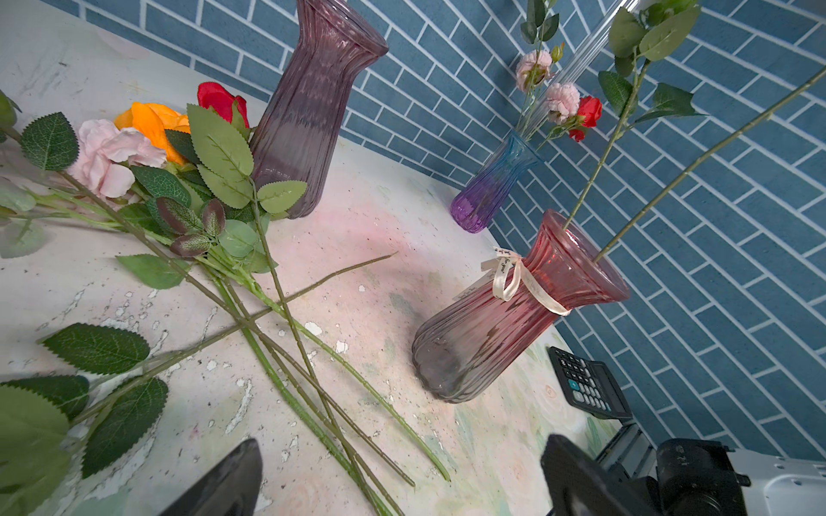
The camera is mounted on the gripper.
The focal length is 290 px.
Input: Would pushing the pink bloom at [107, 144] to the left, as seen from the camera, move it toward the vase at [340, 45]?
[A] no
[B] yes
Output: A
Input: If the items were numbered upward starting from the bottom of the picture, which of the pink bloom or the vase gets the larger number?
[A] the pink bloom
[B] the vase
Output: B
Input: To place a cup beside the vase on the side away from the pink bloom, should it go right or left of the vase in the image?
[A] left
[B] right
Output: B
